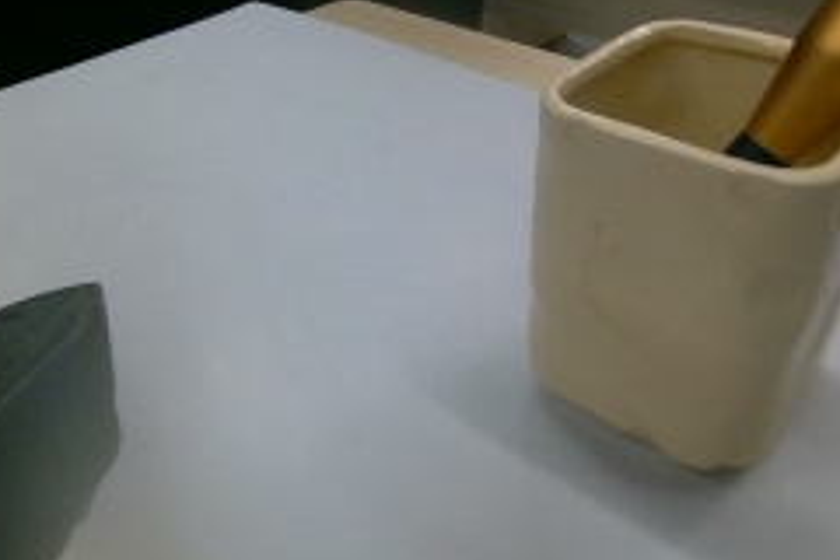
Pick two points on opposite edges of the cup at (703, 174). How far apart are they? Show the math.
Physical size ~ 12.8 cm
Opposite edges: (619, 428), (751, 33)
Apparent size = sqrt((751 - 619)**2 + (428 - 33)**2) = 416 px
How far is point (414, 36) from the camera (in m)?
0.601
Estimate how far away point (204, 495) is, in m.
0.237
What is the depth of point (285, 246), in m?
0.344
